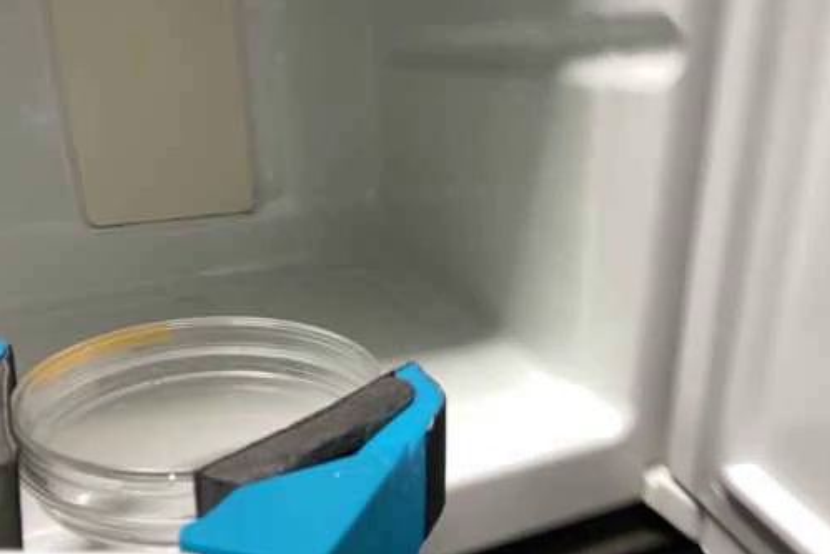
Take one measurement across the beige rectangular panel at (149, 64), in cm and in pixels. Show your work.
Actual size ≈ 11.0 cm
Edges: (56, 74), (243, 55)
Size in pixels = √((243 − 56)² + (74 − 55)²) = 188 px
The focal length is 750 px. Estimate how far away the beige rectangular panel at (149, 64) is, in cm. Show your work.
Depth = focal length × actual size / size in pixels = 750 × 11.0 / 188 = 43.9 cm
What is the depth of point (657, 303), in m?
0.29
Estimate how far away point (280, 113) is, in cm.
50.0
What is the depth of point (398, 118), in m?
0.50
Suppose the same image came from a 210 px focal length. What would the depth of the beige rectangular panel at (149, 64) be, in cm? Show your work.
Depth = focal length × actual size / size in pixels = 210 × 11.0 / 188 = 12.3 cm
